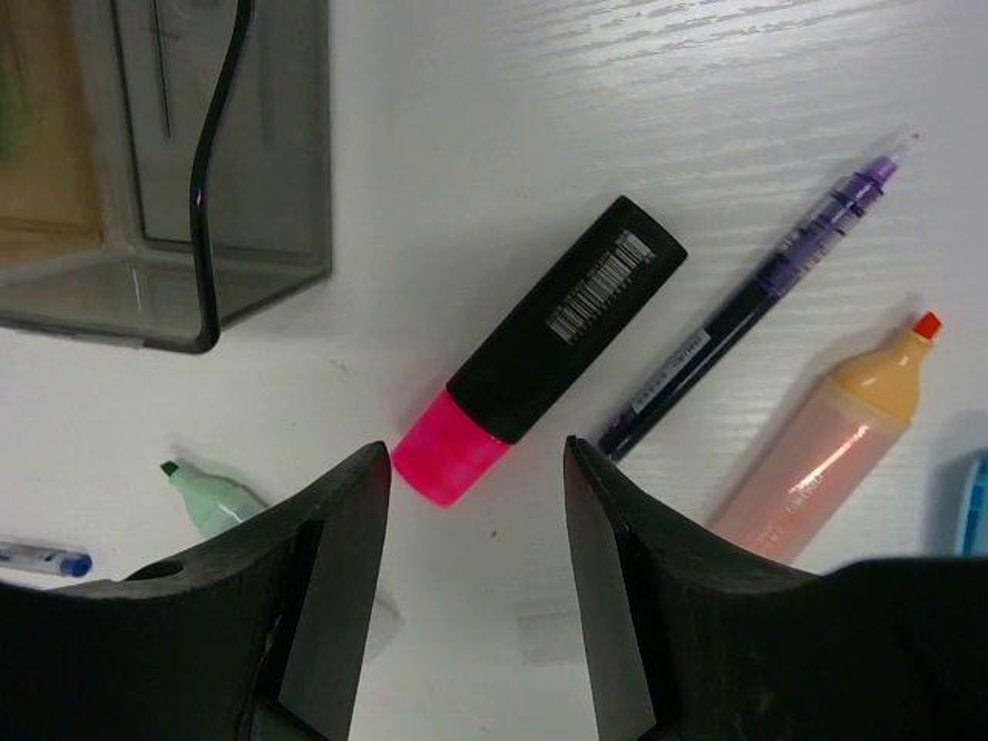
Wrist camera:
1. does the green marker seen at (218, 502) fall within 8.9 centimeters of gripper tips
No
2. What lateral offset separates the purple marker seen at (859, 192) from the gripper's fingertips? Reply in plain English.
9.3 centimeters to the right to line up with the purple marker seen at (859, 192).
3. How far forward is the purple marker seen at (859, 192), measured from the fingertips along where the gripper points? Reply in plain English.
4.6 centimeters in the pointing direction.
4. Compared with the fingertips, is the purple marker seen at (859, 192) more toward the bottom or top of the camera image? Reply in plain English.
The purple marker seen at (859, 192) is nearer the top of the camera image than the fingertips.
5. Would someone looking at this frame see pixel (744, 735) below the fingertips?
Yes.
